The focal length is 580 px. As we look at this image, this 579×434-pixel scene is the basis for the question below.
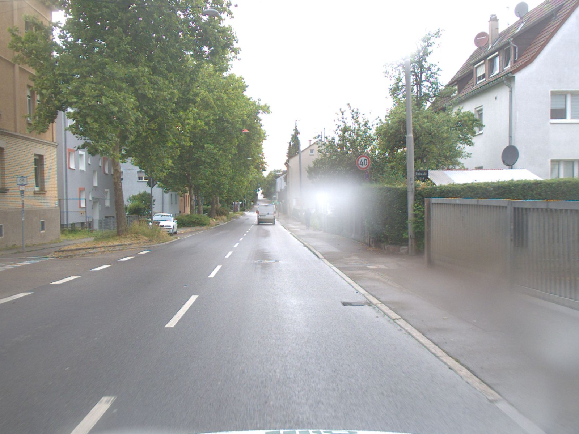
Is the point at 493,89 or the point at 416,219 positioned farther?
the point at 493,89

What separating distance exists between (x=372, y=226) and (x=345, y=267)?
669cm

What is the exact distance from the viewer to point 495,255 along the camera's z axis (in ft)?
37.7

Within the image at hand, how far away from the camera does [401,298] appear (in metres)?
10.5

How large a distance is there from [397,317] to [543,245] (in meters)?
2.83

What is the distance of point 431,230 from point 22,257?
14.7 m

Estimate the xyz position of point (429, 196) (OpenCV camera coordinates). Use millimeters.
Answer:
(4511, -614, 18961)

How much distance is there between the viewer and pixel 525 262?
33.4 feet

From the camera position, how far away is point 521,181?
18.9 metres

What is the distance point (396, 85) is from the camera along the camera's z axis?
27.3m

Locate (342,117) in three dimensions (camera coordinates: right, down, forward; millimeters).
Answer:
(2948, -5314, 32789)

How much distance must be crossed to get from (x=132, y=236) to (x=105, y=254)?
4.24m

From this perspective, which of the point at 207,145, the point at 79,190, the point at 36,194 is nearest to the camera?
the point at 36,194

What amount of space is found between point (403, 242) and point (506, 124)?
10166 mm

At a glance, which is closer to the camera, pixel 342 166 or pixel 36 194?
pixel 36 194

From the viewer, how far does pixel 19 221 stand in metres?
27.2

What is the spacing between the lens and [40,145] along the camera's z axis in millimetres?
30124

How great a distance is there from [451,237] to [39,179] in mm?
23858

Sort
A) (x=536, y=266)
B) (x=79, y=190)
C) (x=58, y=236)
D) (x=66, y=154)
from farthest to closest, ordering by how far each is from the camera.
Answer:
(x=79, y=190) → (x=66, y=154) → (x=58, y=236) → (x=536, y=266)

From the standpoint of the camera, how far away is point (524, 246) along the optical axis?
33.5 ft

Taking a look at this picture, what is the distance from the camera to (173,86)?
29.6 metres

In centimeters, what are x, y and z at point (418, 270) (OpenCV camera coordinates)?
(324, 129, 1476)
